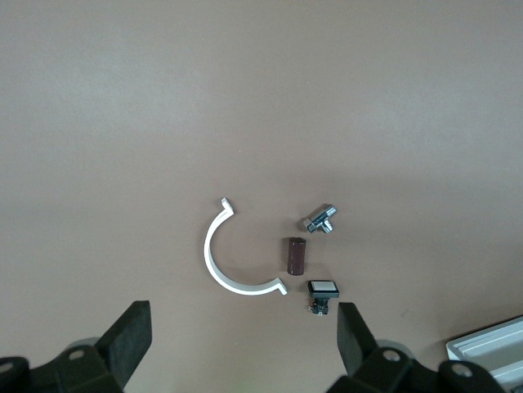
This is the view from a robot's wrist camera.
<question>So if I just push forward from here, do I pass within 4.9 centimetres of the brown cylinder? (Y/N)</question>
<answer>N</answer>
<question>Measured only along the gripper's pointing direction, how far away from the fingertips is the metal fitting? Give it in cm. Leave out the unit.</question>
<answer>37.6</answer>
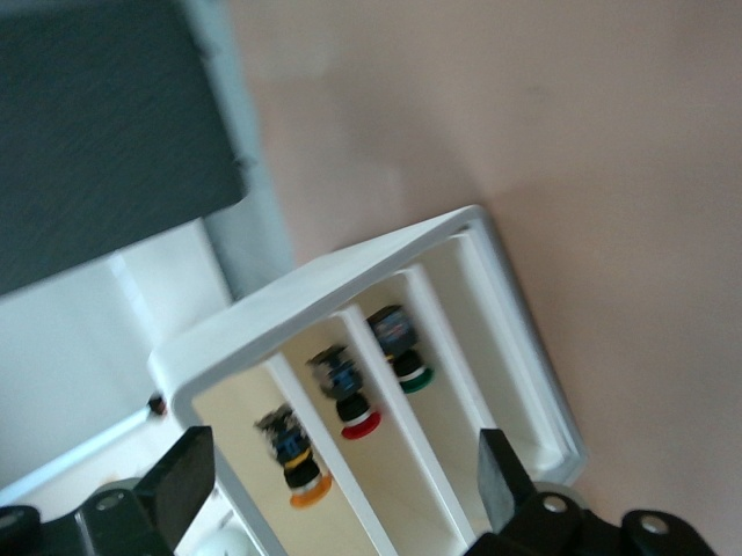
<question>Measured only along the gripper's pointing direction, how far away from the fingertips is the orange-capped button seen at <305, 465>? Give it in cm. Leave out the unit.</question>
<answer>18.9</answer>
